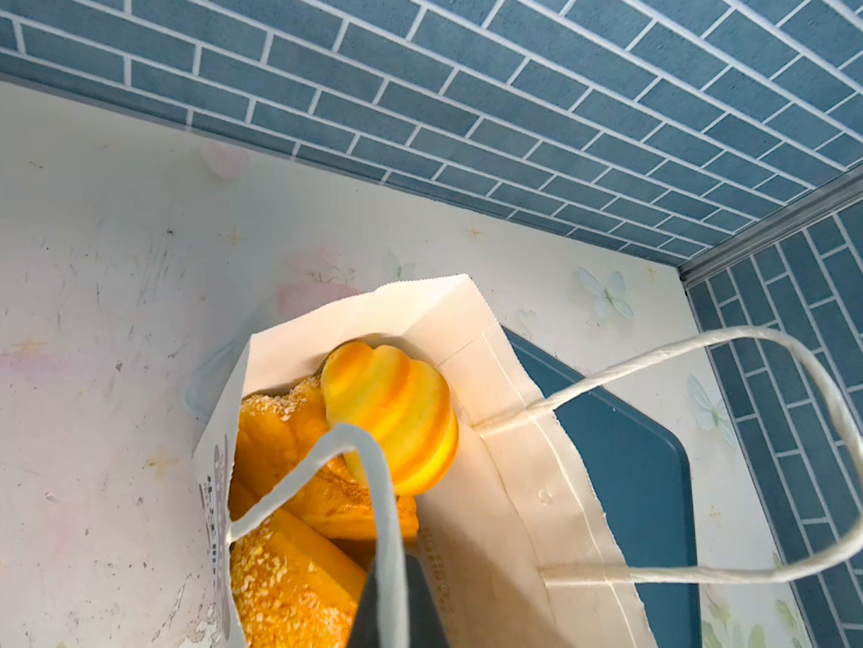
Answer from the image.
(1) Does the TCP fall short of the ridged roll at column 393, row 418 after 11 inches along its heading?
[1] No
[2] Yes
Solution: 1
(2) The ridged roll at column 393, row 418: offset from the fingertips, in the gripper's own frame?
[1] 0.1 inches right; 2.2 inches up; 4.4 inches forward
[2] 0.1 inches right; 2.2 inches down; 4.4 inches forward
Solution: 2
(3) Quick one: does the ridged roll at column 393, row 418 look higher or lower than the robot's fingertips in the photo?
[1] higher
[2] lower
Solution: 1
